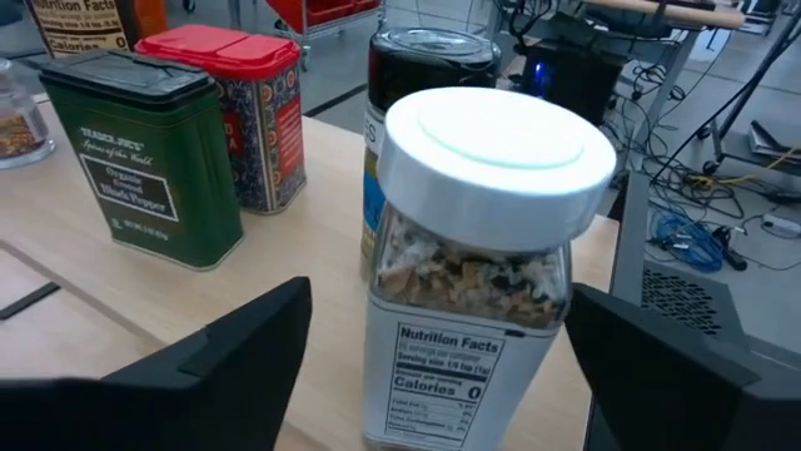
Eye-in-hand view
Say which is more distant from the camera: the white-topped jar at <496, 163> or the dark green tin at <134, 102>. Answer in JSON.
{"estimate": "dark green tin"}

I'm curious how long the dark green tin at <134, 102> is. Measure in cm. Answer in JSON.
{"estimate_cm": 9.6}

